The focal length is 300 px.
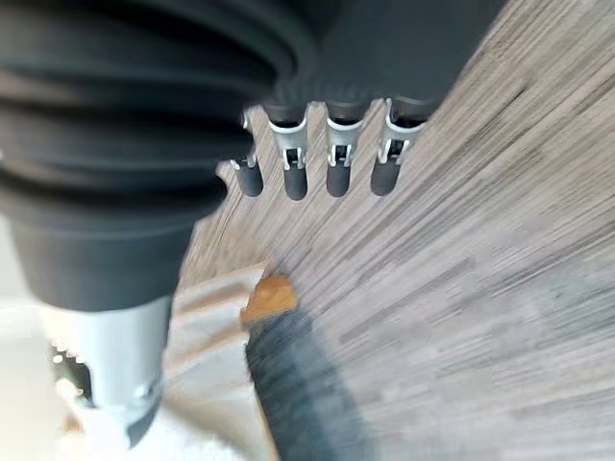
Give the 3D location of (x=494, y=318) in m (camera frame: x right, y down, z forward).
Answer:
(0.362, 0.133, 0.547)

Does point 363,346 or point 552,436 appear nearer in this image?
point 552,436

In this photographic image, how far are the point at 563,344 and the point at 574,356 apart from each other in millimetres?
21

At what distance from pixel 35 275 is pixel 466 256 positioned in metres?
0.629

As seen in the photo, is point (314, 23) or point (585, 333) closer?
point (314, 23)

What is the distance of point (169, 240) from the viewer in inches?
4.03

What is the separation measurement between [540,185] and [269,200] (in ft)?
2.593

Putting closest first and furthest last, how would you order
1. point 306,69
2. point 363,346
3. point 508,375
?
point 306,69 < point 508,375 < point 363,346

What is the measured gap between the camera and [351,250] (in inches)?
31.80

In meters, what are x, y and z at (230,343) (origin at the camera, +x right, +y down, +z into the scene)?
(-0.163, 0.255, 0.781)

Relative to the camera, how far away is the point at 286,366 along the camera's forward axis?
3.670ft

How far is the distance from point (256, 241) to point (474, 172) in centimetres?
83.0

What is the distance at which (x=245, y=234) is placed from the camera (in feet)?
4.209

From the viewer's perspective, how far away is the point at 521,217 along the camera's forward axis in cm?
49.9

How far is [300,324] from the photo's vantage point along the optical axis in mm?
1028

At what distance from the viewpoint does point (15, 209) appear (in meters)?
0.064

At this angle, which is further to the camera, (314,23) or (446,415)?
(446,415)

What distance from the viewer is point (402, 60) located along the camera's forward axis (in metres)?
0.095

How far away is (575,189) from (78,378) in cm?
62.7

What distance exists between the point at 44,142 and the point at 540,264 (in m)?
0.618

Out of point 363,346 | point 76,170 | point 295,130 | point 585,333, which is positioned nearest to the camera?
point 76,170

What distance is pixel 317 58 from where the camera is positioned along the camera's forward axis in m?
0.086

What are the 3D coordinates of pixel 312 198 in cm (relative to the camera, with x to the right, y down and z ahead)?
(5.8, -14.0, 91.0)
